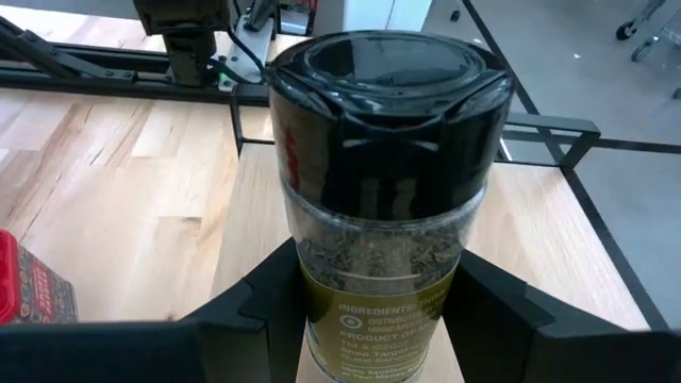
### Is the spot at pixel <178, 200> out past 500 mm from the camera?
No

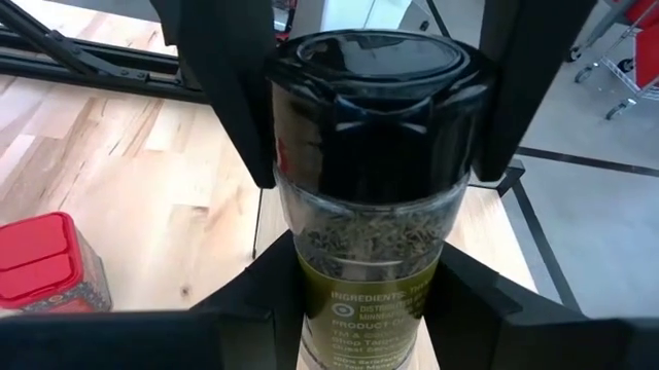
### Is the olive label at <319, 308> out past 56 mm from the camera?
Yes

